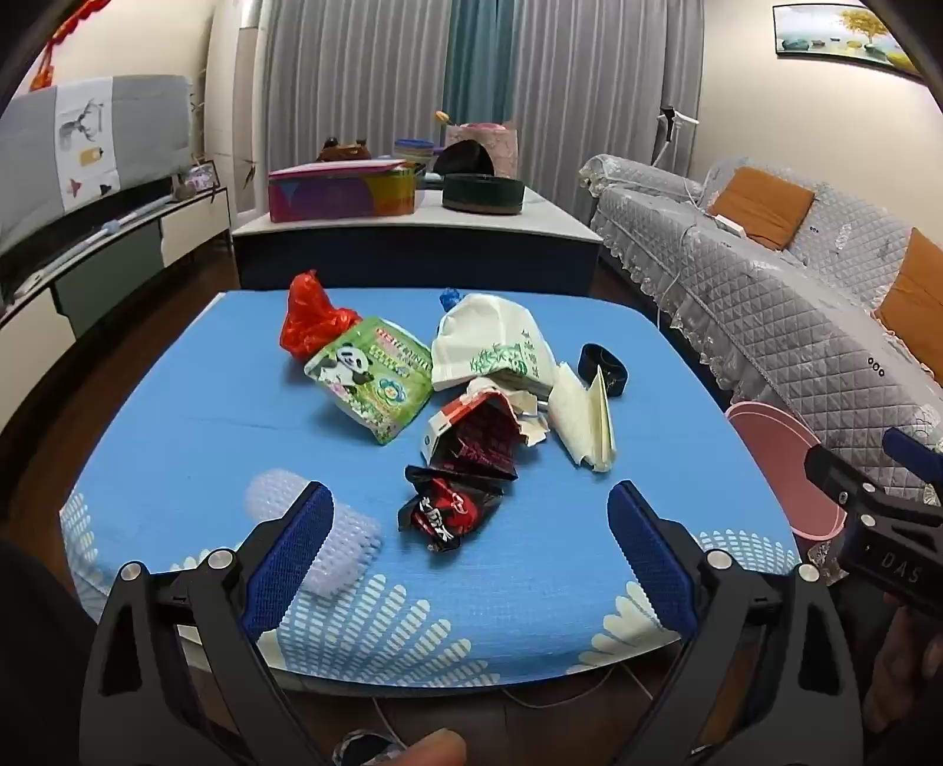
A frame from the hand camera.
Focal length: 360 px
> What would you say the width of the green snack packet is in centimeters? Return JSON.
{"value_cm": 9.8}
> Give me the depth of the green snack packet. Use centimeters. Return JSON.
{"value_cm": 30.8}
